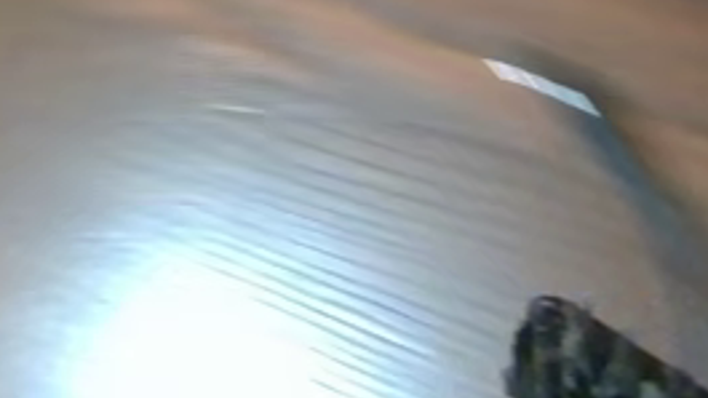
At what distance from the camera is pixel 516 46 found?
0.219 metres

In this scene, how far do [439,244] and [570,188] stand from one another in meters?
0.034

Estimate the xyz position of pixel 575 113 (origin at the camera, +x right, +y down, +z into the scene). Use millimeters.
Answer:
(51, -21, 220)

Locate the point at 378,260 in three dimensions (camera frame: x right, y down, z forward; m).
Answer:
(0.005, 0.015, 0.235)

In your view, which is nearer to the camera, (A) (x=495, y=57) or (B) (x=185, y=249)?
(A) (x=495, y=57)

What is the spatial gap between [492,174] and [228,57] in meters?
0.075

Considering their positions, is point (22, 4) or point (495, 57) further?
point (22, 4)

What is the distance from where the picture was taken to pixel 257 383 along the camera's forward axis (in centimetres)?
24.8

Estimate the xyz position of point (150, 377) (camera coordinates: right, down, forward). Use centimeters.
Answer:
(-5.9, 5.2, 25.5)

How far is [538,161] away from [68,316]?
0.464 ft

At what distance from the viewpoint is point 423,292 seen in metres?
0.234

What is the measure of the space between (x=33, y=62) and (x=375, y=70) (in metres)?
0.103

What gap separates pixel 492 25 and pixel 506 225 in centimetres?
4.9

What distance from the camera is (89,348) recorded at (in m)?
0.258

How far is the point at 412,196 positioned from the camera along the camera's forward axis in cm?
23.1

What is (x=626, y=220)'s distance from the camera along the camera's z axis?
0.728ft

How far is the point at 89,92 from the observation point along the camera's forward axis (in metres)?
0.244

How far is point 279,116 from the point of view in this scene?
0.768ft

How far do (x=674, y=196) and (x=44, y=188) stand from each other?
16.8 cm

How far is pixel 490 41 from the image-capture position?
0.220m
